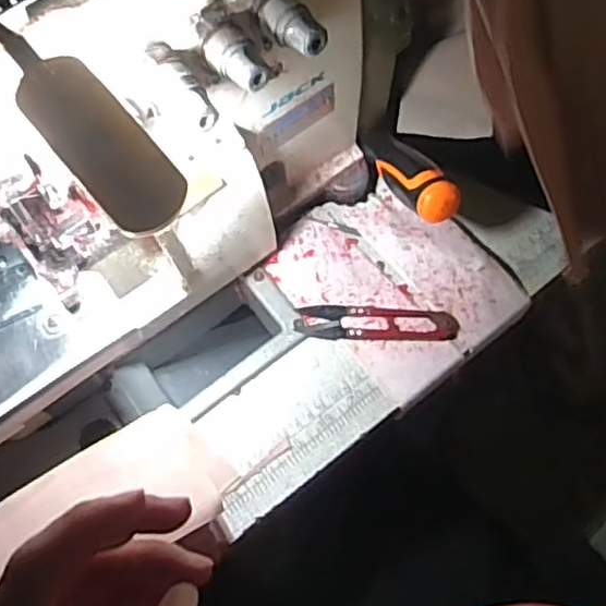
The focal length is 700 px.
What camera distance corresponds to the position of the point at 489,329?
47.4cm

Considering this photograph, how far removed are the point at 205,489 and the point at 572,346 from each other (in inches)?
36.06

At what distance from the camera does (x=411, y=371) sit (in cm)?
46.5

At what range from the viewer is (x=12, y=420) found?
1.185 feet

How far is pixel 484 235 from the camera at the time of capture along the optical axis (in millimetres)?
502

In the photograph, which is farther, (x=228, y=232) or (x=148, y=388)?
(x=148, y=388)

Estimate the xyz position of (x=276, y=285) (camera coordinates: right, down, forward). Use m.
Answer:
(-0.019, -0.014, 0.484)

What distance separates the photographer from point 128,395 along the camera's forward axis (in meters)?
0.458

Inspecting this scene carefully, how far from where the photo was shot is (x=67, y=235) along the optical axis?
35.1 centimetres

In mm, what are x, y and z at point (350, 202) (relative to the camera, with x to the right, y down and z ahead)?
(34, -76, 512)

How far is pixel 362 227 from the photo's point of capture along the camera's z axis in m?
0.492

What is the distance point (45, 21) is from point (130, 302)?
179mm

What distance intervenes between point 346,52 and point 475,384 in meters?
0.881

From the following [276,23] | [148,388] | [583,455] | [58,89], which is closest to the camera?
[58,89]

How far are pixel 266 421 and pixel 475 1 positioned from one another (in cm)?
36.8

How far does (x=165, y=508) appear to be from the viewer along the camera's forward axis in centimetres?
25.3

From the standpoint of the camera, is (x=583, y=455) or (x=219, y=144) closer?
(x=219, y=144)

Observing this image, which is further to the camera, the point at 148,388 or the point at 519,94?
the point at 148,388

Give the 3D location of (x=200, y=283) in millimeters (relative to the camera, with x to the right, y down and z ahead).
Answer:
(-66, -13, 438)

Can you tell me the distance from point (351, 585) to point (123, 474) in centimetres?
25.0

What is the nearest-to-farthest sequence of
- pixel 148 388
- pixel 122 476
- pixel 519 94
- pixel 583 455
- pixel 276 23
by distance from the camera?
pixel 519 94, pixel 276 23, pixel 122 476, pixel 148 388, pixel 583 455

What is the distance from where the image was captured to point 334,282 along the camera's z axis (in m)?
0.480

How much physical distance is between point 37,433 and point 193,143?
8.51 inches
